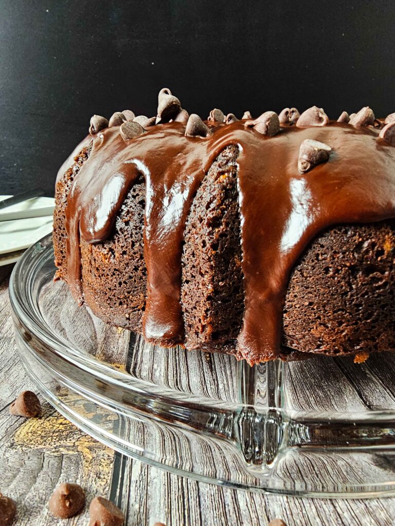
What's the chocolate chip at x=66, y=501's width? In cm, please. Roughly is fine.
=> approx. 1 cm
